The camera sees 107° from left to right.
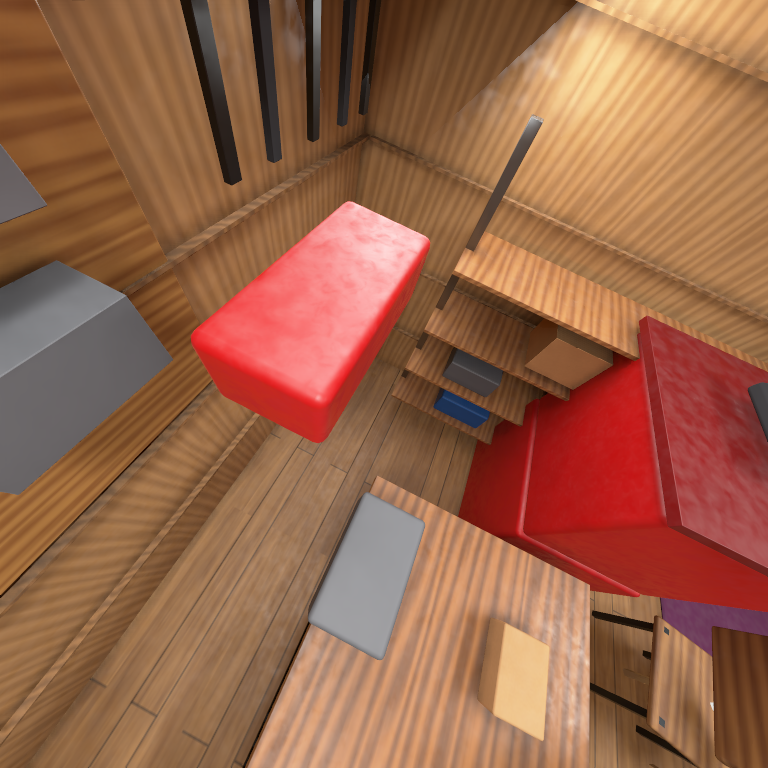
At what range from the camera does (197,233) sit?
2.368 feet

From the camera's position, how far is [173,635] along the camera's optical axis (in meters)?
1.37

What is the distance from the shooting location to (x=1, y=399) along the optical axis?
361 mm

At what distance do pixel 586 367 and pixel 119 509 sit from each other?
1860 mm

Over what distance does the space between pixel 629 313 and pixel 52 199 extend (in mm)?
1747

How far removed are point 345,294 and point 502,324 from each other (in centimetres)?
129.1

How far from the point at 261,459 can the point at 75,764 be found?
1.33m

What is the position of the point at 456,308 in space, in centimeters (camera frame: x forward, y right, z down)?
(152.4, 39.2, -40.9)

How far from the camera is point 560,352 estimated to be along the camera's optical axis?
124.5 centimetres

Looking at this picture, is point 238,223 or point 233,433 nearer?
point 238,223

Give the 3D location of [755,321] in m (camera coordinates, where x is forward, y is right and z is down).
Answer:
(1.193, 1.574, -0.265)

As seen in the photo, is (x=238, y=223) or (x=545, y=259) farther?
(x=545, y=259)

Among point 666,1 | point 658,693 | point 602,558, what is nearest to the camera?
point 666,1

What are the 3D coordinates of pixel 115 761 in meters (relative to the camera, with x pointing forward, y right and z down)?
(1.154, -1.100, 1.547)

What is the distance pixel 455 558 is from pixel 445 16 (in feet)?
6.12

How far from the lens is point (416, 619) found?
37.34 inches

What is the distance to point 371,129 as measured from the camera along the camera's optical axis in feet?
4.02

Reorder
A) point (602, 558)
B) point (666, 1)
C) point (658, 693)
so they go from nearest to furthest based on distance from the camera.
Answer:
point (666, 1) → point (602, 558) → point (658, 693)

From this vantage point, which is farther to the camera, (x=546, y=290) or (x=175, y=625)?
(x=175, y=625)

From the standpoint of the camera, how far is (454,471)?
6.843 ft

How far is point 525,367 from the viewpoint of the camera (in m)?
1.41

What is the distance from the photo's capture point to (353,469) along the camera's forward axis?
6.360 ft

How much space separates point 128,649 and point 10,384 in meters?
1.71
